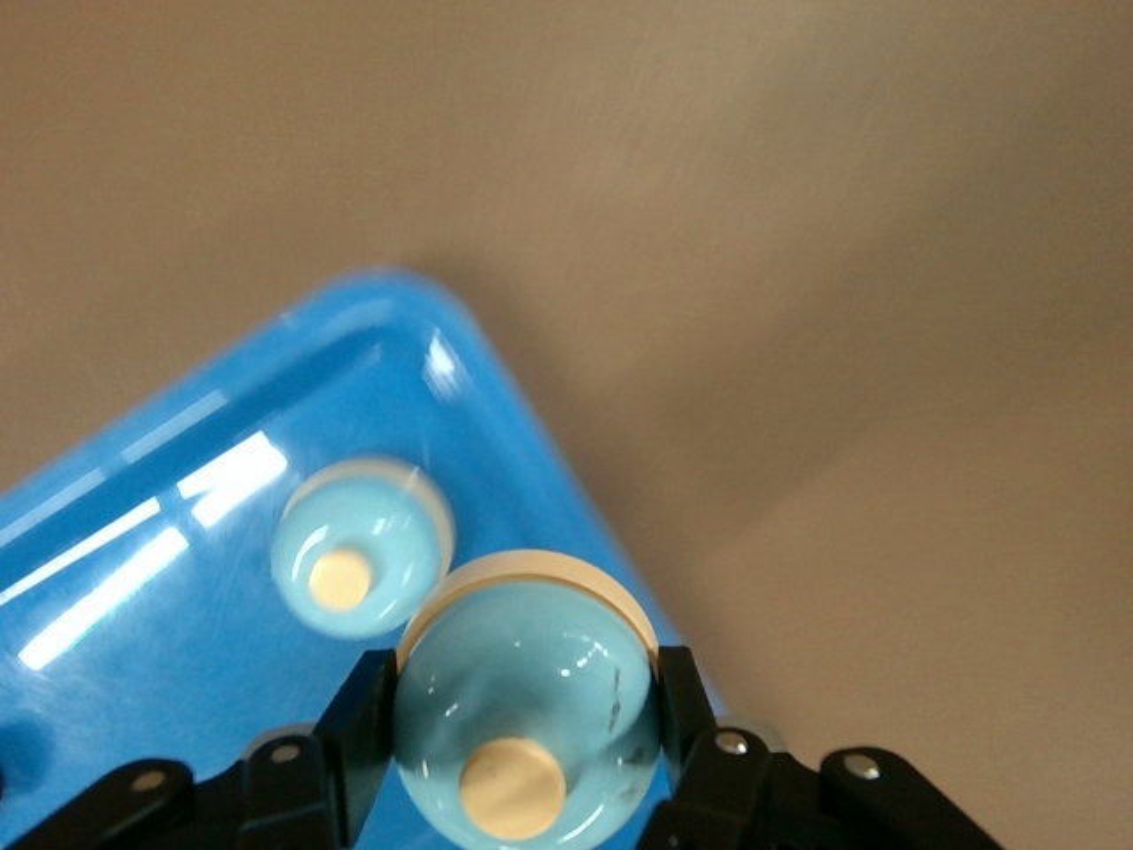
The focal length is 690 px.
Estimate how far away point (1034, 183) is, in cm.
25.9
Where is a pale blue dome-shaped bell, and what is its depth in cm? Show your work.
Pixel: (524, 703)
Edge pixels: (395, 700), (655, 700)
Span in pixels = 655 − 395 = 260 px
Physical span ≈ 5.2 cm
Distance = focal length × physical span / span in pixels = 690 × 5.2 / 260 = 13.8 cm
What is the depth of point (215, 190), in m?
0.25
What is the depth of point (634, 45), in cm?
24.7
